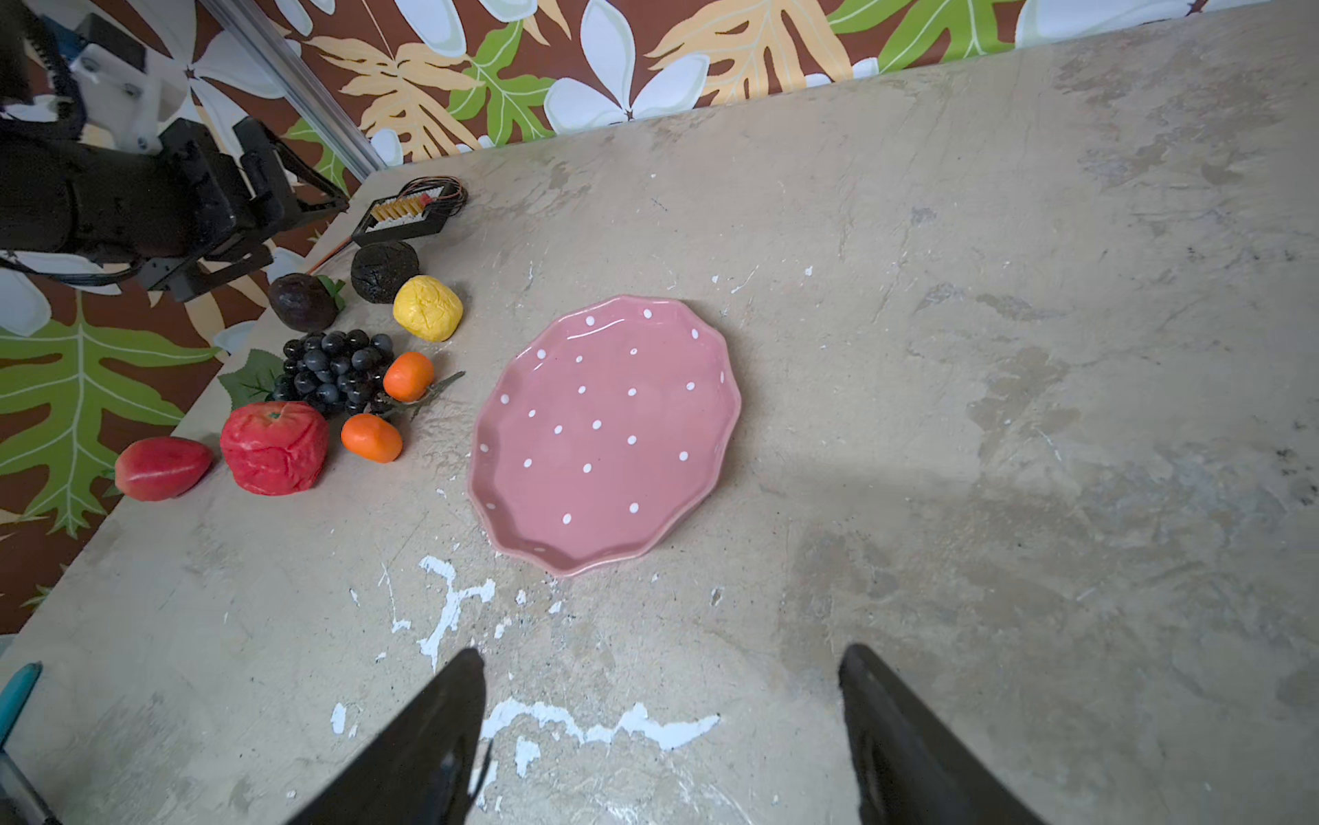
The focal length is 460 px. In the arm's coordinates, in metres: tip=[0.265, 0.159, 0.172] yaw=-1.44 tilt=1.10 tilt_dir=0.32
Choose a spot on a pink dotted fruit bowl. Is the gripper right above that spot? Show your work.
Pink dotted fruit bowl: at (606, 435)
Spot straight below the gripper: (769, 715)
Offset right in the picture ≈ -0.086 m
Offset up in the picture ≈ 0.153 m
Picture right, in the arm's axes = (cos(yaw), sin(yaw)) = (cos(-1.44), sin(-1.44)) = (0.130, -0.991)
Picture up, in the arm's axes = (-sin(yaw), cos(yaw)) = (0.991, 0.130)
Move = offset right * picture right + offset up * picture up = -0.086 * (0.130, -0.991) + 0.153 * (0.991, 0.130) = (0.140, 0.105) m
Target = tip + move = (0.265, 0.159) + (0.140, 0.105) = (0.405, 0.264) m
Length of the move = sqrt(0.140^2 + 0.105^2) = 0.175 m
Lined up (within 0.02 m)? 0.175 >= 0.02, so no
